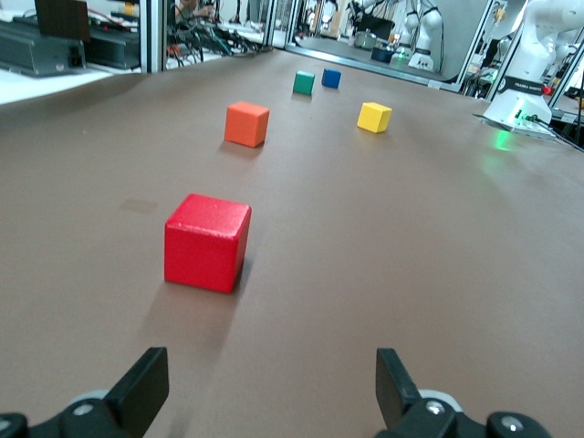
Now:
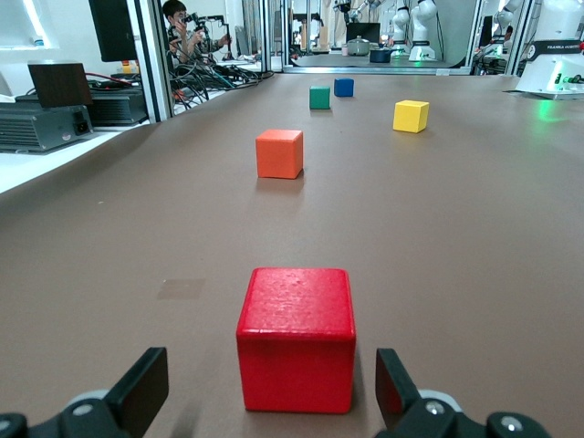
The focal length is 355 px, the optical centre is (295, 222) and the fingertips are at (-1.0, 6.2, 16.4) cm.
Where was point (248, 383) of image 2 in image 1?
[168, 260]
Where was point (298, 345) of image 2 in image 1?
[202, 238]
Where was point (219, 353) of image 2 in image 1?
[156, 248]
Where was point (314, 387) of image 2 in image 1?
[209, 270]
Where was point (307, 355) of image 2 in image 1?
[207, 246]
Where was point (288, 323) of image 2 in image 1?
[199, 224]
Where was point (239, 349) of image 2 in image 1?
[165, 235]
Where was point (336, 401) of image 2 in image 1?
[222, 283]
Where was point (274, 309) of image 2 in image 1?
[193, 216]
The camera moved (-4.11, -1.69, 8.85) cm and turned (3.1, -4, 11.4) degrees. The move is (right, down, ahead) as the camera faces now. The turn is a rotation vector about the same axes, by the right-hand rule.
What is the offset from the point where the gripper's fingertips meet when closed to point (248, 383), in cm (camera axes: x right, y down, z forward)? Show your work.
In image 1: (168, 260)
Lens distortion: small
With the camera's turn undone = (168, 260) rotated by (-3.1, 4, -11.4) degrees = (206, 300)
Parallax in y = 300 - 383 = -83 px
Pixels from centre = 300 - 222 = 78 px
Depth = (focal length · move down - pixels from centre · move ahead) / parallax = (355 · (-1.69) - 78 · 8.85) / (-83) = (-599.95 - 690.3) / (-83) = -1290.25 / (-83) = 15.5 cm
Right of the camera = (x - centre x) · depth / focal length = (248 - 295) · 15.5 / 355 = -2.1 cm
Down from the camera = (y - centre y) · depth / focal length = (383 - 222) · 15.5 / 355 = 7.0 cm
From the fingertips = (right, down, depth) - fingertips = (-2.1, 7.0, 15.5) - (-1.0, 6.2, 16.4) = (-1.1, 0.8, -0.9) cm
Is that point where the fingertips would close? yes
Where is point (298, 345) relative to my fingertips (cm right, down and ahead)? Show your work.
In image 1: (202, 238)
Lens distortion: small
With the camera's turn undone = (202, 238) rotated by (-3.1, 4, -11.4) degrees = (234, 272)
Parallax in y = 272 - 345 = -73 px
Pixels from centre = 272 - 222 = 50 px
Depth = (focal length · move down - pixels from centre · move ahead) / parallax = (355 · (-1.69) - 50 · 8.85) / (-73) = (-599.95 - 442.5) / (-73) = -1042.45 / (-73) = 14.3 cm
Right of the camera = (x - centre x) · depth / focal length = (298 - 295) · 14.3 / 355 = 0.1 cm
Down from the camera = (y - centre y) · depth / focal length = (345 - 222) · 14.3 / 355 = 5.0 cm
From the fingertips = (right, down, depth) - fingertips = (0.1, 5.0, 14.3) - (-1.0, 6.2, 16.4) = (1.1, -1.2, -2.1) cm
Is that point where the fingertips would close? maybe
